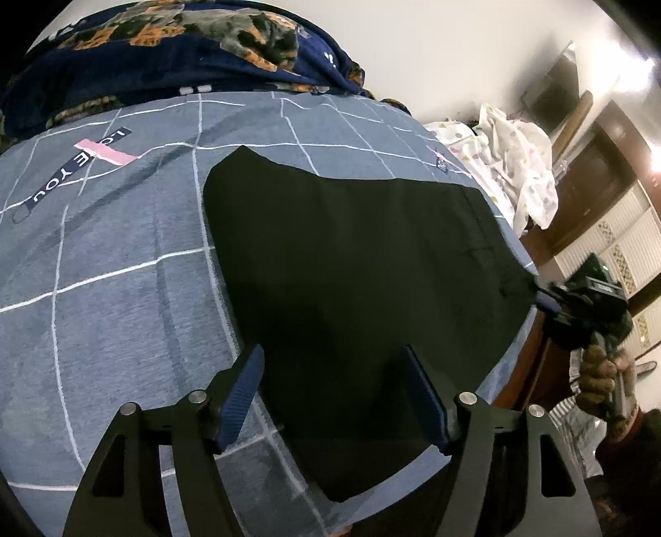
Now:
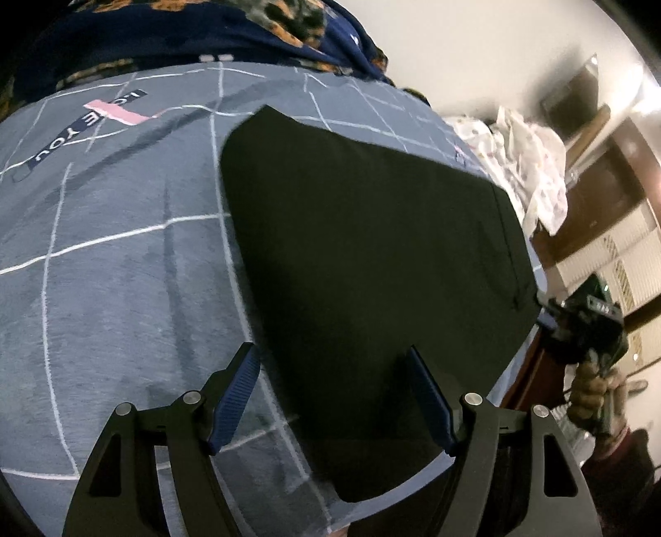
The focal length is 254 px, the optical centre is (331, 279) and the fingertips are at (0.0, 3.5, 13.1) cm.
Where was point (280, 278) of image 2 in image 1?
[260, 304]
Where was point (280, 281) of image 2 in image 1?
[260, 307]
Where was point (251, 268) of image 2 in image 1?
[235, 297]
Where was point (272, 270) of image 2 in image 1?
[253, 297]
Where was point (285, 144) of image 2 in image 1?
[258, 178]
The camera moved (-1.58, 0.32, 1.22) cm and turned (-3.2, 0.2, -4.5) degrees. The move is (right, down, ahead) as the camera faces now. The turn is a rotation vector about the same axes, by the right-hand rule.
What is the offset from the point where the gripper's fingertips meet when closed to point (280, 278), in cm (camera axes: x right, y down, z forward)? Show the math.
In image 1: (260, 304)
Lens distortion: too large to triangulate
Estimated depth ≈ 12.5 cm
Right of the camera = (x - centre x) * depth / focal length = (280 - 331) * 12.5 / 254 = -2.5 cm
Down from the camera = (y - centre y) * depth / focal length = (278 - 279) * 12.5 / 254 = 0.0 cm
Offset = (right, down, depth) - fingertips = (-2.5, 0.0, 12.5) - (0.0, 3.5, 13.1) = (-2.5, -3.5, -0.6) cm
If I closed now, would that point be between the fingertips? no
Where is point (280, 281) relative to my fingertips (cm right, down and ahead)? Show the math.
In image 1: (260, 307)
Lens distortion: too large to triangulate
Estimated depth ≈ 12.5 cm
Right of the camera = (x - centre x) * depth / focal length = (280 - 331) * 12.5 / 254 = -2.5 cm
Down from the camera = (y - centre y) * depth / focal length = (281 - 279) * 12.5 / 254 = 0.1 cm
Offset = (right, down, depth) - fingertips = (-2.5, 0.1, 12.5) - (0.0, 3.5, 13.1) = (-2.5, -3.4, -0.6) cm
If I closed now, would that point be between the fingertips? no
